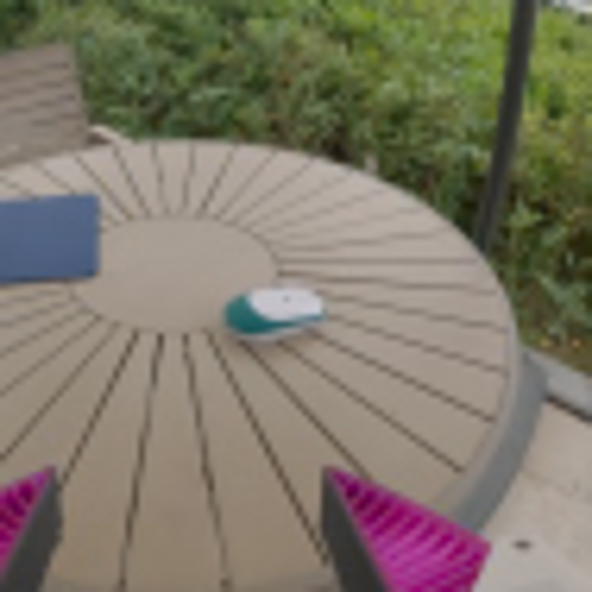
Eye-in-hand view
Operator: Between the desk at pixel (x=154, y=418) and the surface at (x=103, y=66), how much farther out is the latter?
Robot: Roughly 203.7 cm.
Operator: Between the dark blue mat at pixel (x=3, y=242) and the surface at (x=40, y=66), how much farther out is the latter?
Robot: Roughly 56.1 cm.
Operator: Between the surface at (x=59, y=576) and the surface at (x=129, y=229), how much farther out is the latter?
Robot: Roughly 35.8 cm.
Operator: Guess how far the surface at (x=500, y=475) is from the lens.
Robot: Roughly 114.9 cm.
